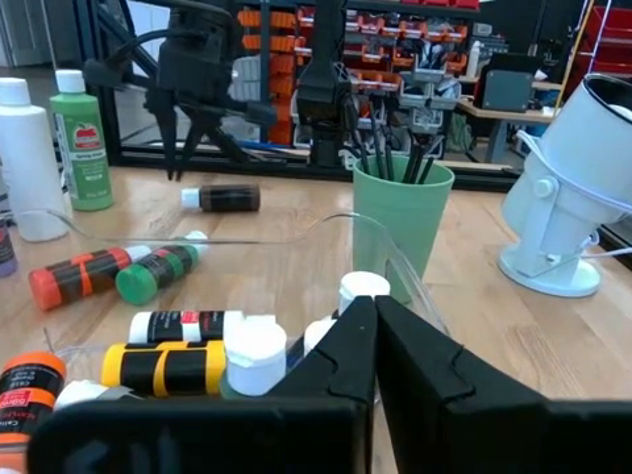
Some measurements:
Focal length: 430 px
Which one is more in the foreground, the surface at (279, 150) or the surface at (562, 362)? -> The surface at (562, 362).
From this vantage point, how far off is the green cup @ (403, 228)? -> 344 mm.
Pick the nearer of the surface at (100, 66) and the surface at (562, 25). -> The surface at (100, 66).
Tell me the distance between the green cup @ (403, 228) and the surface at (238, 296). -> 159 mm.
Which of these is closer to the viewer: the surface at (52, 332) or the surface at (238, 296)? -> The surface at (52, 332).
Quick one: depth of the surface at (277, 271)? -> 432 mm.
